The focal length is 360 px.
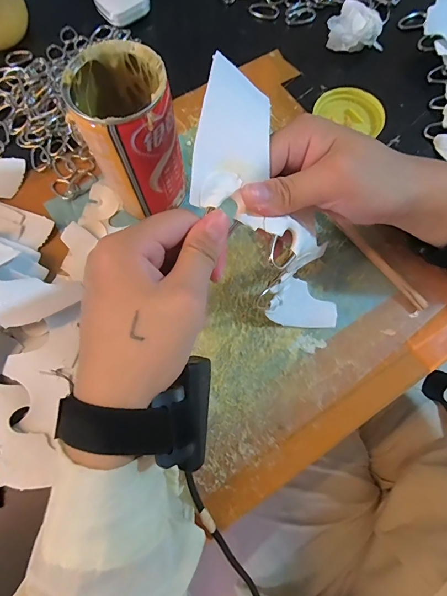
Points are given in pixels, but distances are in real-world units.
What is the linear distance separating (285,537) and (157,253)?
1.127 ft

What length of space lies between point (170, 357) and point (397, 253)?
9.03 inches

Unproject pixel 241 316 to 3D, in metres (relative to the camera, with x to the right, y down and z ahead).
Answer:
(0.015, 0.015, 0.295)

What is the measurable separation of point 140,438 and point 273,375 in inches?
5.39

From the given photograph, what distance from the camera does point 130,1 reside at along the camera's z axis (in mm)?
383

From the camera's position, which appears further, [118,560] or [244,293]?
[244,293]

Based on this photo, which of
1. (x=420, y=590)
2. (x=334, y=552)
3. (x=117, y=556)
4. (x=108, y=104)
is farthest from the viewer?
(x=334, y=552)

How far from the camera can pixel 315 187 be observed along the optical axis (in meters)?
0.196

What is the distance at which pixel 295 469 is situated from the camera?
263 millimetres

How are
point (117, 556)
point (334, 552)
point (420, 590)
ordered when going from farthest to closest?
point (334, 552), point (420, 590), point (117, 556)

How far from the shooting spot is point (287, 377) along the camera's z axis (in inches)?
11.06

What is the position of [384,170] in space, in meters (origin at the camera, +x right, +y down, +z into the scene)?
(0.091, -0.072, 0.201)

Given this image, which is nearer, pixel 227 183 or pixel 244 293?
pixel 227 183

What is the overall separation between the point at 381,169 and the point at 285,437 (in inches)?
7.69

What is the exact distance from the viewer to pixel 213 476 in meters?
0.263

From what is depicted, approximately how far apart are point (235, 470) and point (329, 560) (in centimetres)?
19.2

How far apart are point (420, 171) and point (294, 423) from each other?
193mm

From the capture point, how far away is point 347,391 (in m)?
0.277

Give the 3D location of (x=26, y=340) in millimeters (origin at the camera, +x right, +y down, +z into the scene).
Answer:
(-162, 35, 294)

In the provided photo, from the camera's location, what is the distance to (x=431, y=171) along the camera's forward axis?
0.723 feet

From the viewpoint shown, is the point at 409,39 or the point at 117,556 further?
the point at 409,39

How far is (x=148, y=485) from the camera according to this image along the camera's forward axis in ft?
0.619

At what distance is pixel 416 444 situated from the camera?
1.357 feet
